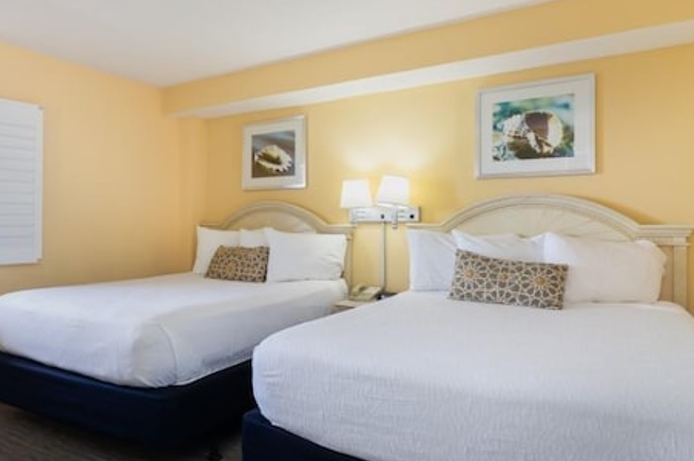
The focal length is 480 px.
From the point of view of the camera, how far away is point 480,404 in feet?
4.96

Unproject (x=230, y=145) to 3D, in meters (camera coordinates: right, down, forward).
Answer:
(-1.16, -0.84, 4.60)

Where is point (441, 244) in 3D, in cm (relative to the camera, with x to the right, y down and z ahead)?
(63, 9, 336)

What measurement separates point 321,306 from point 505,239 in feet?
4.25

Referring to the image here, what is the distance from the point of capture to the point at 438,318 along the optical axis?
2.36 metres

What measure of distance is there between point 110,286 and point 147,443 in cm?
145

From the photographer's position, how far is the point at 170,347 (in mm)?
2209

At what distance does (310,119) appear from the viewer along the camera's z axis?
420cm

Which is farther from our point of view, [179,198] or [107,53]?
[179,198]

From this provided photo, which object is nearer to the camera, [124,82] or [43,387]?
[43,387]

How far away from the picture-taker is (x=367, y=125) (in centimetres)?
396

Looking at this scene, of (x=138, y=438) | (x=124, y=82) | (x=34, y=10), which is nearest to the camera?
(x=138, y=438)

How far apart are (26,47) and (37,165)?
866 millimetres

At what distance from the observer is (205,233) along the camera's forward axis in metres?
4.24

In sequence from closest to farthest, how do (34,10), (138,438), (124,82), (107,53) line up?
(138,438) → (34,10) → (107,53) → (124,82)

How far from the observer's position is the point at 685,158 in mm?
3105

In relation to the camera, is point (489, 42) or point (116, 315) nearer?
point (116, 315)

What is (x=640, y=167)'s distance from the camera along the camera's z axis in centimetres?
319

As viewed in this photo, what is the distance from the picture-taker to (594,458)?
139 cm

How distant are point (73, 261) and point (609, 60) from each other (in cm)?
409

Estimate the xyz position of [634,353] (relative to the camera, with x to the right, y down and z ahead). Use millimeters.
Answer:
(1004, 436, 1830)

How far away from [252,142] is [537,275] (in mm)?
2769

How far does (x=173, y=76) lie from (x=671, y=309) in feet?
12.8
